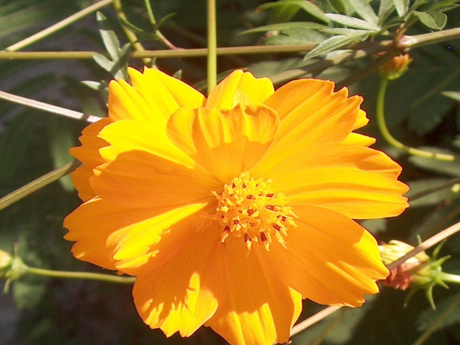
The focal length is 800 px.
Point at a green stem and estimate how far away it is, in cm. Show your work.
Position in the image: (80, 276)
Opposite edges: (25, 270), (135, 280)
Span in the image = √((135 − 25)² + (280 − 270)²) = 110 px
Real span ≈ 2.3 cm
Distance = focal length × real span / span in the image = 800 × 2.3 / 110 = 16.7 cm
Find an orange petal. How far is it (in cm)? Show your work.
Position in the image: (342, 181)
Opposite edges: (254, 174), (406, 190)
Span in the image = √((406 − 254)² + (190 − 174)²) = 153 px
Real span ≈ 2.6 cm
Distance = focal length × real span / span in the image = 800 × 2.6 / 153 = 13.6 cm
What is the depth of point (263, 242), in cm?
14.4
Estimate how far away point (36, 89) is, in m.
0.217
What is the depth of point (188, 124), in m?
0.126
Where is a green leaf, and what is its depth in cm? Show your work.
Position in the image: (285, 27)
Opposite edges: (240, 33), (325, 26)
Span in the image = √((325 − 240)² + (33 − 26)²) = 85 px
Real span ≈ 1.7 cm
Distance = focal length × real span / span in the image = 800 × 1.7 / 85 = 16.0 cm
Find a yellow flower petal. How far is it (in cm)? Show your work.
Position in the image: (125, 234)
Opposite edges: (64, 236), (194, 230)
Span in the image = √((194 − 64)² + (236 − 230)²) = 130 px
Real span ≈ 2.2 cm
Distance = focal length × real span / span in the image = 800 × 2.2 / 130 = 13.5 cm
